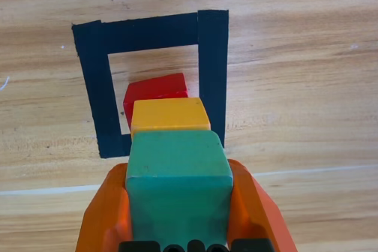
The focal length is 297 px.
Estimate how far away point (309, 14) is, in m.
0.189
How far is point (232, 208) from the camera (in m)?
0.116
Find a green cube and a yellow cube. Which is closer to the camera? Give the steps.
Green cube: at (178, 187), depth ≈ 11.3 cm
Yellow cube: at (169, 114), depth ≈ 15.0 cm
Comparison: 11.3 < 15.0
Closer to the camera: green cube
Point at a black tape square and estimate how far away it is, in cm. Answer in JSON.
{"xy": [214, 70], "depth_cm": 20.8}
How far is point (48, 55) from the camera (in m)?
0.203
